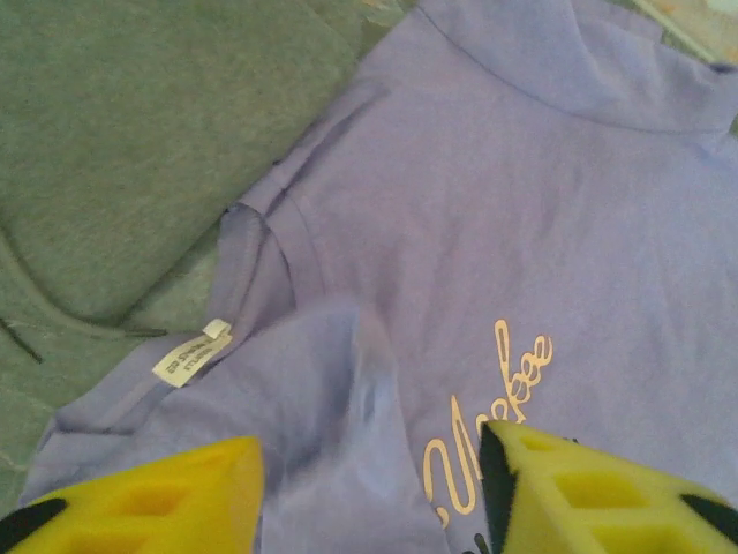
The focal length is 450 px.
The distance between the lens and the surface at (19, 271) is 21.2 centimeters.
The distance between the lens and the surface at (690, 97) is 28.6 centimeters.
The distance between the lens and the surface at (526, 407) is 26.3 centimeters.
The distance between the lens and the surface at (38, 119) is 21.7 centimeters.
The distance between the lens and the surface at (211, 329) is 24.0 centimeters.
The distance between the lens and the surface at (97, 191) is 21.7 centimeters.
